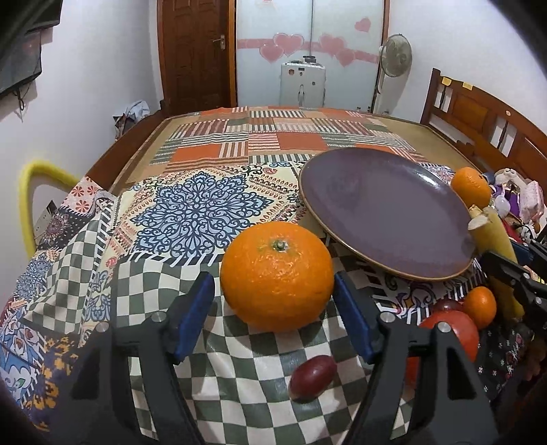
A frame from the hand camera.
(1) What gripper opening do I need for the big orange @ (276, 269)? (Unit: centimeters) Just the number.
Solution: 5.7
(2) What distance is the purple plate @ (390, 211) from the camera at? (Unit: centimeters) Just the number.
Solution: 18.3
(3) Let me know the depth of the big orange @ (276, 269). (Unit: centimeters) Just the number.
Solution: 9.2
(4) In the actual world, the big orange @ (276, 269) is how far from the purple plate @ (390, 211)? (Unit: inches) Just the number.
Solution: 5.8
